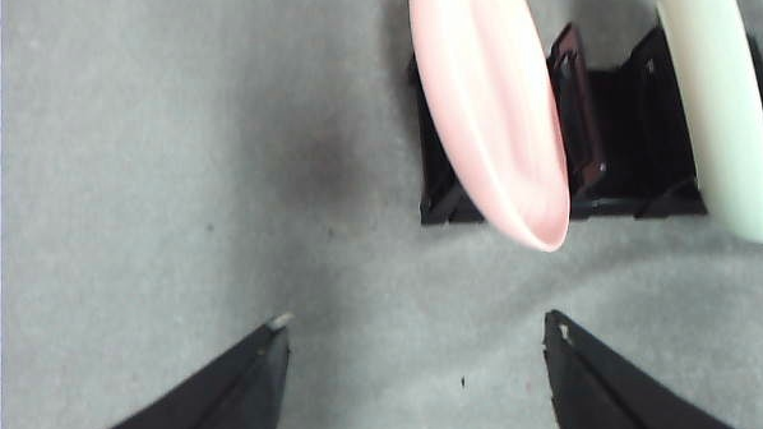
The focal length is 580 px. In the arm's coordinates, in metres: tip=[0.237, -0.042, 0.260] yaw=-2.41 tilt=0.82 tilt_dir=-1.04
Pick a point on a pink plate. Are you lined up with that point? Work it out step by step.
Pink plate: at (477, 47)
Spot straight below the gripper: (337, 419)
Offset right in the picture ≈ 0.068 m
Offset up in the picture ≈ 0.205 m
Picture right, in the arm's axes = (cos(yaw), sin(yaw)) = (cos(-2.41), sin(-2.41)) = (-0.744, -0.668)
Picture up, in the arm's axes = (-sin(yaw), cos(yaw)) = (0.668, -0.744)
Move = offset right * picture right + offset up * picture up = 0.068 * (-0.744, -0.668) + 0.205 * (0.668, -0.744) = (0.086, -0.198) m
Goal = tip + move = (0.237, -0.042) + (0.086, -0.198) = (0.323, -0.240) m
Length of the move = sqrt(0.086^2 + (-0.198)^2) = 0.216 m
Lined up (within 0.02 m)? 0.216 >= 0.02, so no
